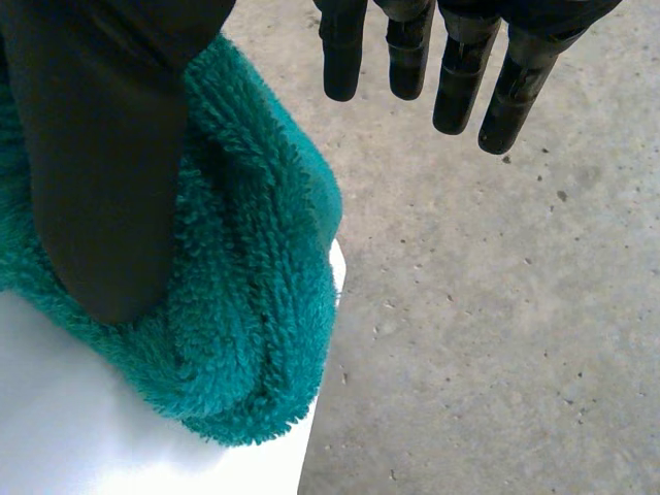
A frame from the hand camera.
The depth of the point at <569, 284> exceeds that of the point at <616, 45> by 6.8 cm.
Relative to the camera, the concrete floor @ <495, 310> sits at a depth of 48.9 cm.
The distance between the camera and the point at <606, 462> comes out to 52.2 cm.
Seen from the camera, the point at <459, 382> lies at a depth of 52.0 cm.
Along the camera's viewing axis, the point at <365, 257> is 49.1 cm out.
